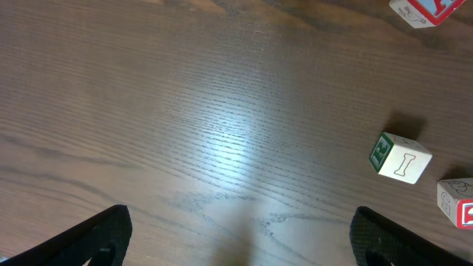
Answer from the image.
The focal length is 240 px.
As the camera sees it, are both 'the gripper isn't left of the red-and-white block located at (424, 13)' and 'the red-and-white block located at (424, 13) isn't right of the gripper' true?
no
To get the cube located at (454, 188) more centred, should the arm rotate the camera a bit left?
no
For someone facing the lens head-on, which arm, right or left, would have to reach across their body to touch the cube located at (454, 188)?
right
